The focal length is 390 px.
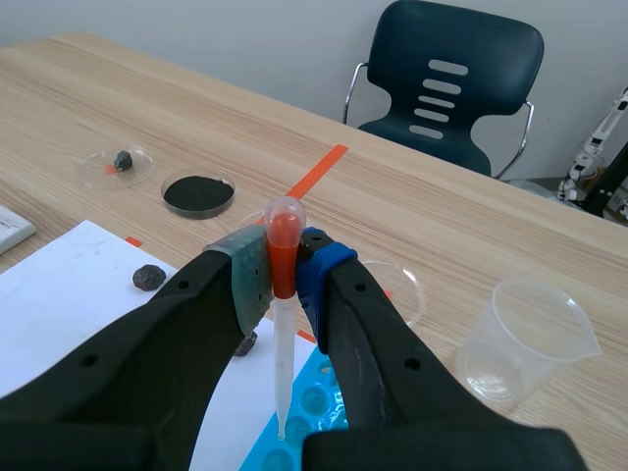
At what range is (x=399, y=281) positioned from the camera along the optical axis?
42.2 centimetres

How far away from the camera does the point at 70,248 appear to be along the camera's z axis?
0.40 m

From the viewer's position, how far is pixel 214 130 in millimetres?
592

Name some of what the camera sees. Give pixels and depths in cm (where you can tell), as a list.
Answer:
- dropper (283, 250)
- blue rack (319, 402): 24.9 cm
- plastic cup (525, 335)

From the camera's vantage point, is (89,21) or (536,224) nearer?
(536,224)

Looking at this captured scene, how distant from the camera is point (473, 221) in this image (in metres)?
0.51

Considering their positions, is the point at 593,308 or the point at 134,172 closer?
the point at 593,308

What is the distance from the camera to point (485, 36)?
101.3 cm

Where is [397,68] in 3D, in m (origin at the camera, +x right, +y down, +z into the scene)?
(0.224, -0.476, 1.100)

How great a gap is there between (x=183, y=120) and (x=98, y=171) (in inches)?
6.43

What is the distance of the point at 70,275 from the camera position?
0.38 meters

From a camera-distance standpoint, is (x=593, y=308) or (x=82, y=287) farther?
(x=593, y=308)

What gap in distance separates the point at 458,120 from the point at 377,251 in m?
0.91

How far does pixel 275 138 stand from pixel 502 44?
775 mm

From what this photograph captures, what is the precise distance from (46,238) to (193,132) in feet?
0.84

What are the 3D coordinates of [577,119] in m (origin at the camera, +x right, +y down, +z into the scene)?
(1.052, -0.468, 1.551)

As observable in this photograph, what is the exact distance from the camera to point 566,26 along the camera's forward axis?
1.28 metres

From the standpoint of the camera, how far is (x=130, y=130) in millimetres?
565
